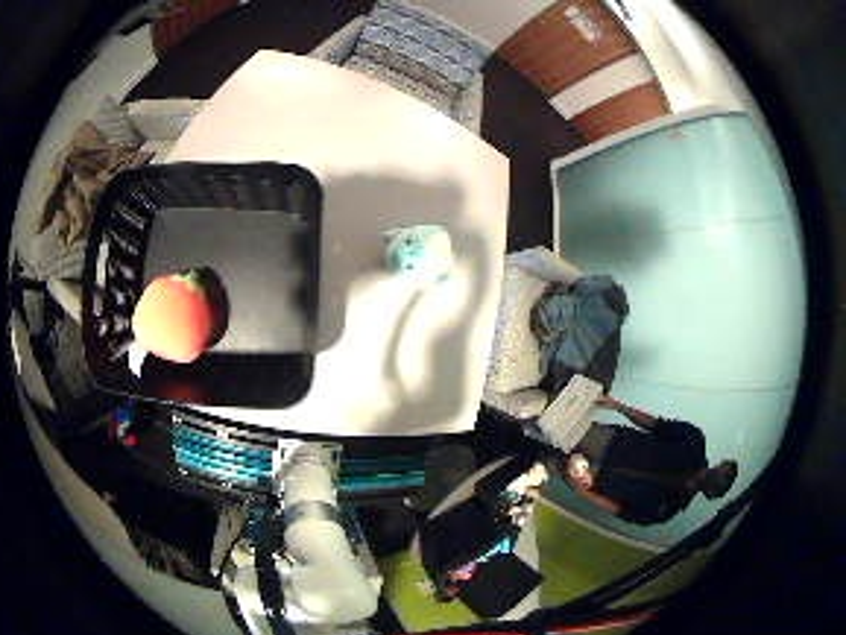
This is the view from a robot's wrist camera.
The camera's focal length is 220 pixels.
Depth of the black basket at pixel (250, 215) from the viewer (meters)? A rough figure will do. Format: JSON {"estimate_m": 0.31}
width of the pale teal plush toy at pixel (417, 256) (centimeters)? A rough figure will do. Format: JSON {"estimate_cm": 11}
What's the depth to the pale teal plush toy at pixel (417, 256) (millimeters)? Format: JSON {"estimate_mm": 351}
